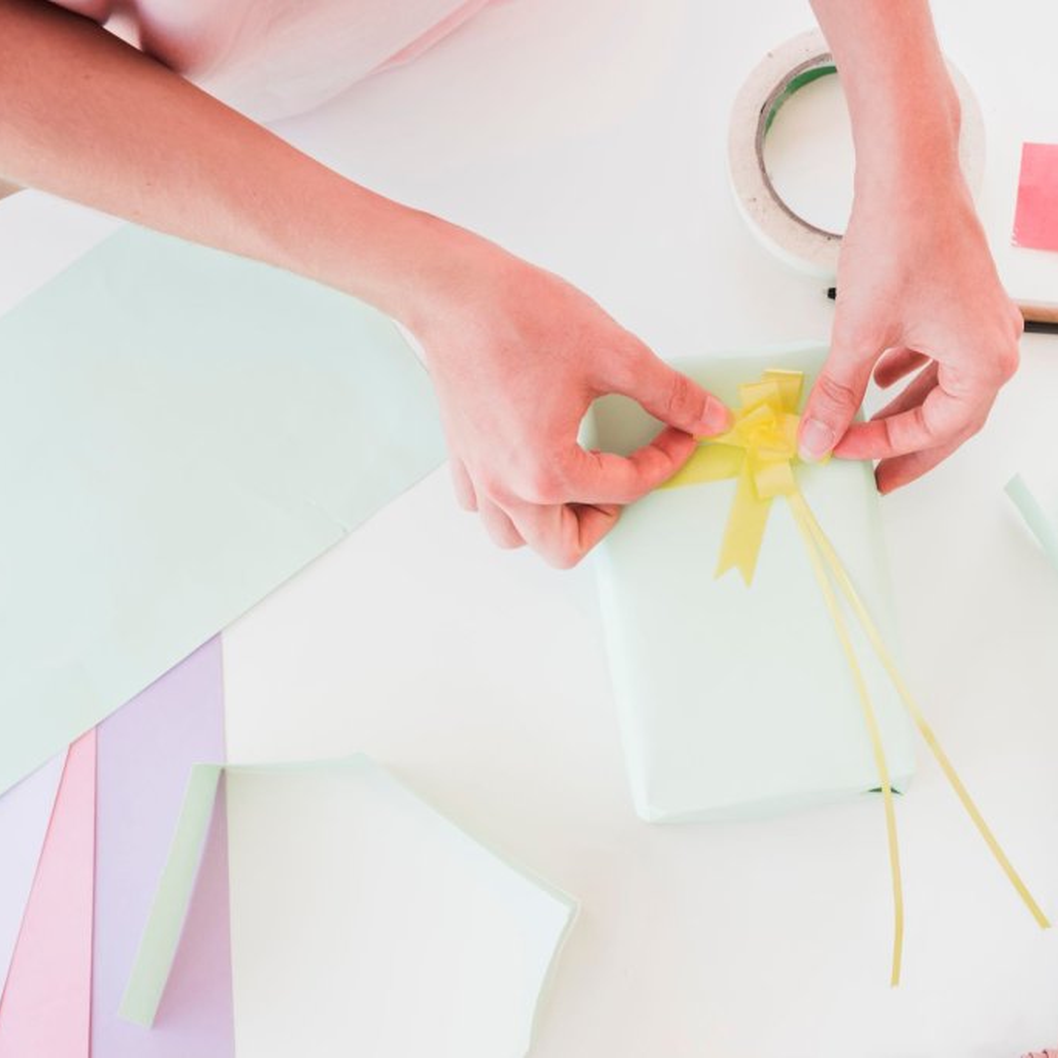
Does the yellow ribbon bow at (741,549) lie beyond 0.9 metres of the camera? No.
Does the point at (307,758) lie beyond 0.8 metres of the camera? No.
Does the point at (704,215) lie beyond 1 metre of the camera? No.
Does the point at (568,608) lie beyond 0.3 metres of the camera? Yes.
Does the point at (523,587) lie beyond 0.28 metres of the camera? Yes.
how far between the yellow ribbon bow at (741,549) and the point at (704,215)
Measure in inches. Approximately 6.8 inches.
